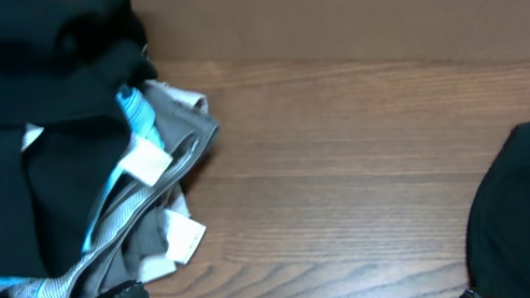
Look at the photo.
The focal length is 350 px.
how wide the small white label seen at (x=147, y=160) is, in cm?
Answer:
I'd put it at 2.9 cm.
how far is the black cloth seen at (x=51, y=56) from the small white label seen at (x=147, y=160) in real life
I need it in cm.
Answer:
Close to 8.5 cm.
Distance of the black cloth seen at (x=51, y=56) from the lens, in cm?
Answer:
Maybe 20.6 cm.
